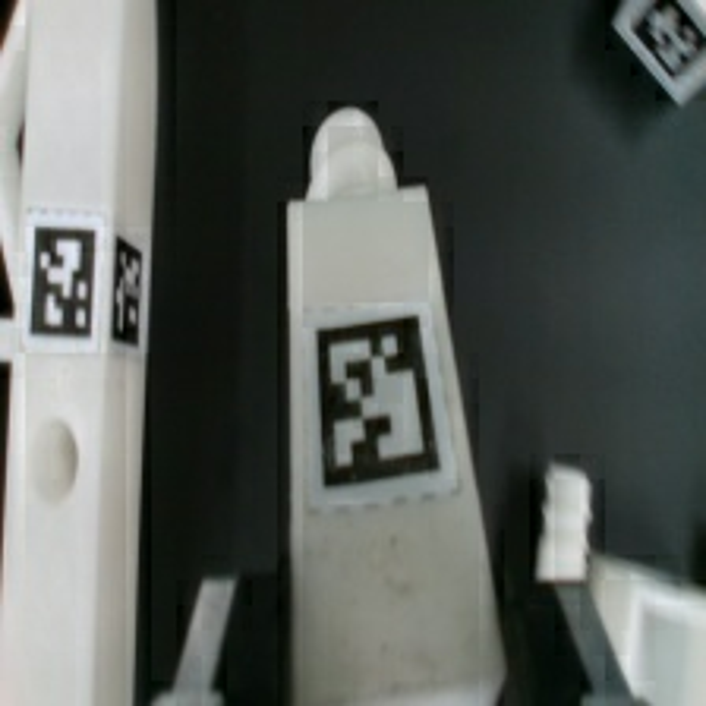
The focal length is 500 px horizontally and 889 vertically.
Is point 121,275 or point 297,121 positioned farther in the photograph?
point 297,121

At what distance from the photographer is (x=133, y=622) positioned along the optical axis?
179mm

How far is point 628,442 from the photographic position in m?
0.18

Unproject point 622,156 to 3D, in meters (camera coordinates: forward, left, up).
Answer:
(0.189, -0.100, 0.041)

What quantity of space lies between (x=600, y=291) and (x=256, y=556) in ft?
0.46

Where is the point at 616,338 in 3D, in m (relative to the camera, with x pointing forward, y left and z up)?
(0.186, -0.096, 0.002)

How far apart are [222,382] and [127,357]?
0.106 ft

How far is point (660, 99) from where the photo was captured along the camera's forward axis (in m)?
0.19

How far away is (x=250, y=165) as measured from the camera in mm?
190

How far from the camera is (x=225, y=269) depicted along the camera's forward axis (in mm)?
188

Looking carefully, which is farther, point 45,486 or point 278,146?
point 278,146

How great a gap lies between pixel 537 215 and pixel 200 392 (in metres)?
0.13

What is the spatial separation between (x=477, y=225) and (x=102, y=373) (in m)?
0.13

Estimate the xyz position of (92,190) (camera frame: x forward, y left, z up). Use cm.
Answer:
(16.1, 8.5, 2.8)

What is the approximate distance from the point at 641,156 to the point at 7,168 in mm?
230

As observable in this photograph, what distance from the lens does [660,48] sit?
0.18 m

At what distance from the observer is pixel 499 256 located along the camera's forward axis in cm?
18.8

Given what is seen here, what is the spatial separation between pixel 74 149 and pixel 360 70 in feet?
0.33

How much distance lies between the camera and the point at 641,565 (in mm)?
183

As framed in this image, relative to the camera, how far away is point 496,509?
18.3cm

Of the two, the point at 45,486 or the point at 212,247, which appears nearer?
the point at 45,486
